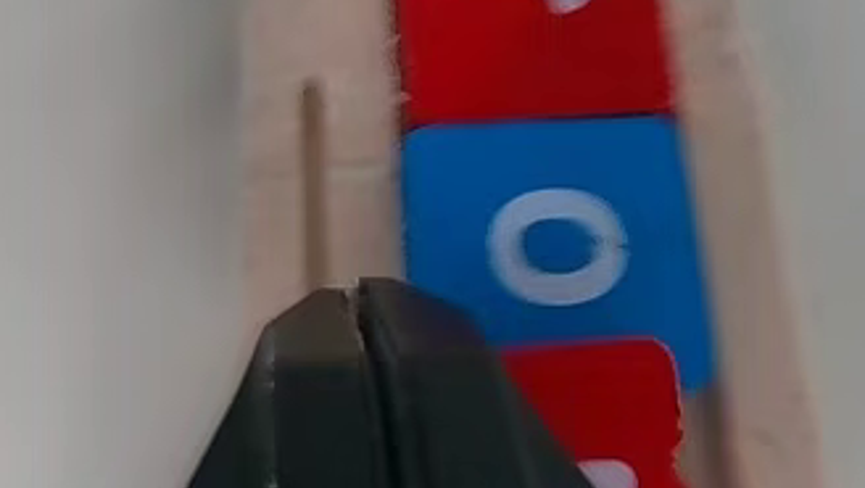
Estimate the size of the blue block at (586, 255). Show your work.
Physical span ≈ 3.1 cm
Edge pixels: (406, 263), (696, 251)
Span in pixels = √((696 - 406)² + (263 - 251)²) = 290 px
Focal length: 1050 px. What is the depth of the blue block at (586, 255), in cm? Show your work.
Depth = focal length · physical span / span in pixels = 1050 · 3.1 / 290 = 11.2 cm
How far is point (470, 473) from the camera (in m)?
0.06
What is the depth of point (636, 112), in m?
0.12
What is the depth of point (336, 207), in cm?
11.7
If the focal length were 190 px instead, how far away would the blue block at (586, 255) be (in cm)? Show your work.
Depth = focal length · physical span / span in pixels = 190 · 3.1 / 290 = 2.0 cm
